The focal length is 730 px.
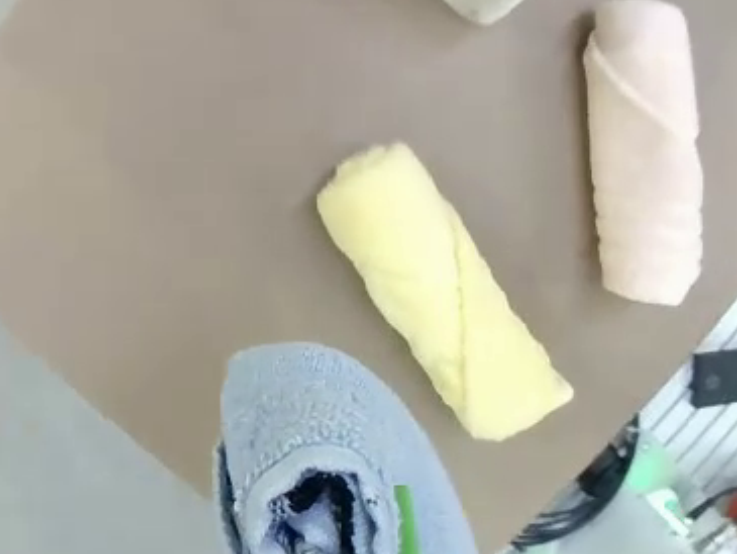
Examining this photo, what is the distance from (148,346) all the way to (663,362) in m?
0.475

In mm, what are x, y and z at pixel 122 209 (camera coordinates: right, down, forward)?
(-179, -52, 515)

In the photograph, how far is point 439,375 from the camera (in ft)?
1.675

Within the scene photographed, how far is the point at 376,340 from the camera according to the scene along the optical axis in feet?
1.919

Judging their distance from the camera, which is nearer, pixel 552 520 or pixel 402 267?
pixel 402 267

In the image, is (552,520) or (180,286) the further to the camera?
(552,520)

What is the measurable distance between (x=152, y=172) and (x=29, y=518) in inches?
51.37

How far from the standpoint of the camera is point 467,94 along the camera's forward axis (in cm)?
58.6

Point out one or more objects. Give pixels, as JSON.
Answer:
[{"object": "periwinkle blue cone towel", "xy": [320, 445]}]

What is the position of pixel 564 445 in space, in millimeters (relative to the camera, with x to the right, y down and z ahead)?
(184, 151, 649)

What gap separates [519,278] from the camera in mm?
618

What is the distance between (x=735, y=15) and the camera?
65.9 cm

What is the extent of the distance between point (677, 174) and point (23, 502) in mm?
1509

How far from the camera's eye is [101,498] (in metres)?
1.524

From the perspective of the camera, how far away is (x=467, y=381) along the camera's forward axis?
0.508 m

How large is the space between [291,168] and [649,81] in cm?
28.0

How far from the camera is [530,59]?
1.966ft
